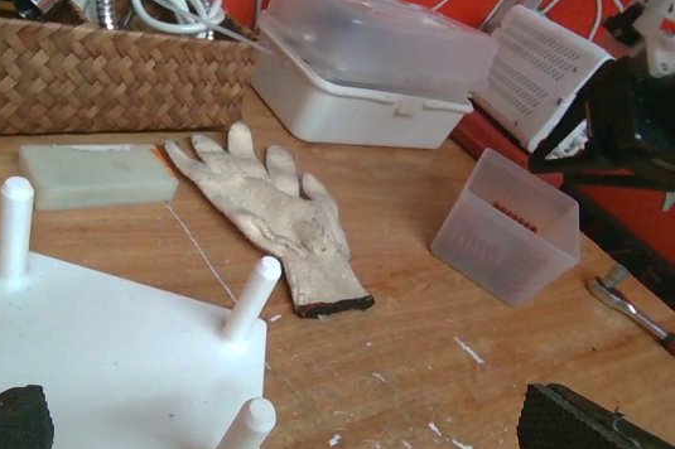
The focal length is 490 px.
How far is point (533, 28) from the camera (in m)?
0.68
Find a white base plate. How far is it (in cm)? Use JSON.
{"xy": [135, 368], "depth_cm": 23.8}
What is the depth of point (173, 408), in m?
0.23
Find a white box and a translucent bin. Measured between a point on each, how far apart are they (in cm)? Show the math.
White box: pixel (319, 110), depth ≈ 49.9 cm
Translucent bin: pixel (507, 235), depth ≈ 40.8 cm
Gap across the image ≈ 19.6 cm
Depth gap = 49.9 - 40.8 = 9.1 cm
Straight-line distance = sqrt(gap across the image^2 + depth gap^2) = sqrt(19.6^2 + 9.1^2) = 21.6 cm
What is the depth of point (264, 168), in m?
0.44
